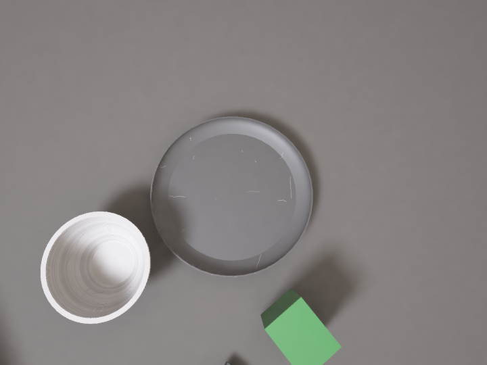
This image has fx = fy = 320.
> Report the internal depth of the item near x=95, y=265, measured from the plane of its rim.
0.03 meters
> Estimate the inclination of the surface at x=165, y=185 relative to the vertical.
69 degrees
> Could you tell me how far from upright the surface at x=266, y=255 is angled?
67 degrees
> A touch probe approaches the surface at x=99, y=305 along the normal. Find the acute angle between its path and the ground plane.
31 degrees
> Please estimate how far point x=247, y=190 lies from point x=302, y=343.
0.13 meters
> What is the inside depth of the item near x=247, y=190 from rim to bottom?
0.01 meters
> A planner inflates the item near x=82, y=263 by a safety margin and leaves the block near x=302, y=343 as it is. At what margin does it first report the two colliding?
0.10 meters
